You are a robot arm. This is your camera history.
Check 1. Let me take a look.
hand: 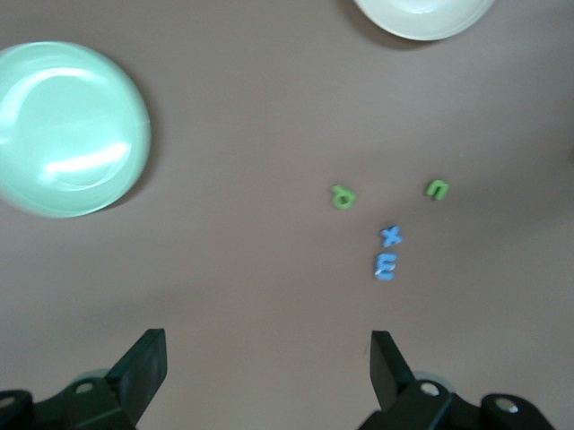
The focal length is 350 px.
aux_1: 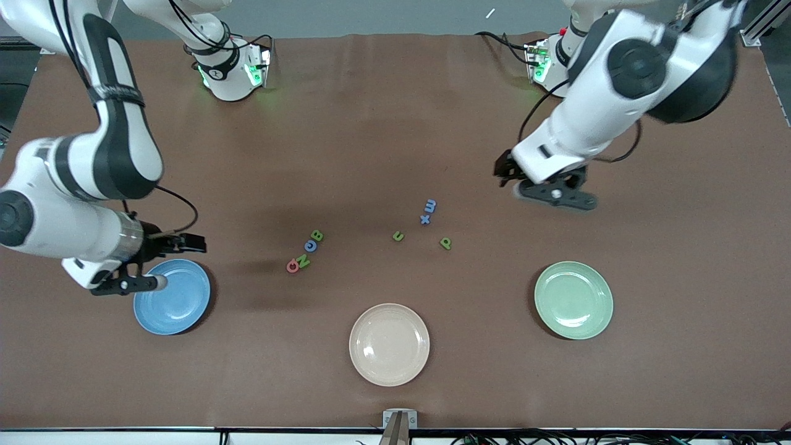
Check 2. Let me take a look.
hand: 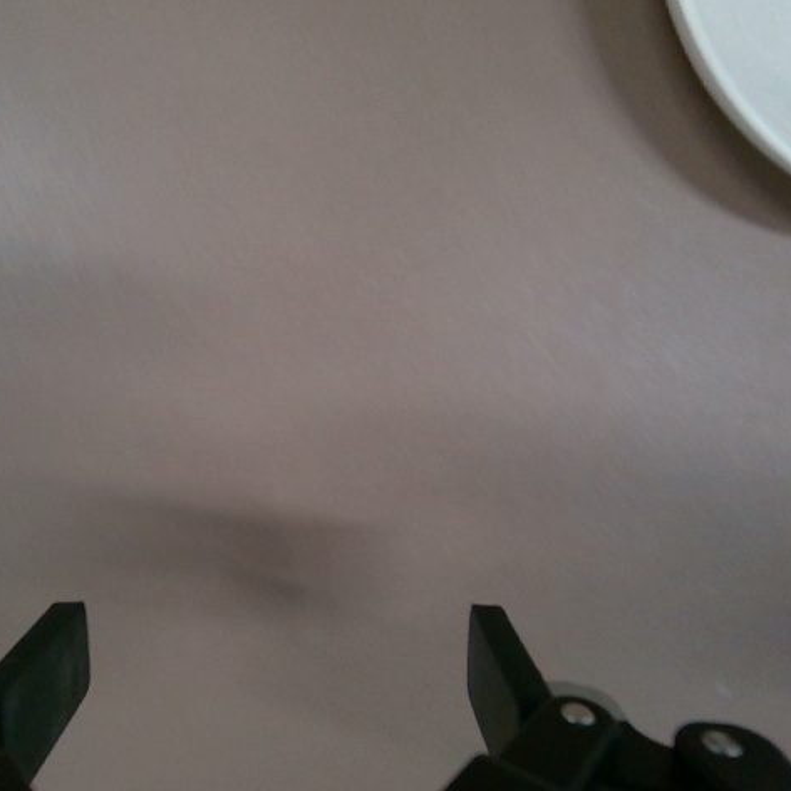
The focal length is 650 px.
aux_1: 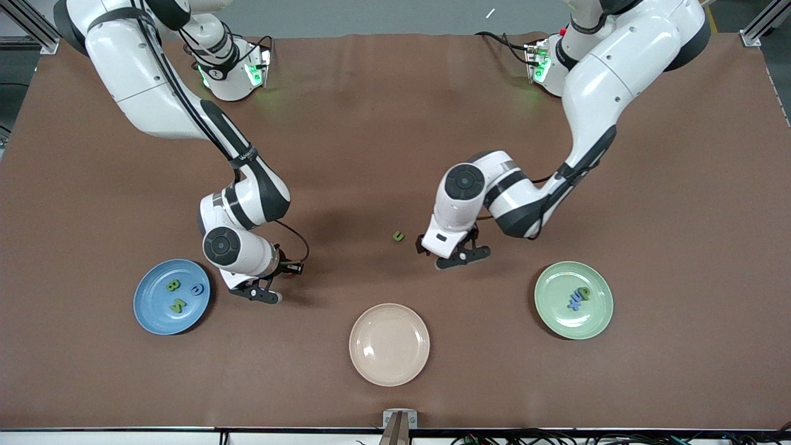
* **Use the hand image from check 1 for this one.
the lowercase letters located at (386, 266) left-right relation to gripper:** Right
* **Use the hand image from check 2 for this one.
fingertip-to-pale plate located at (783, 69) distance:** 8.3 inches
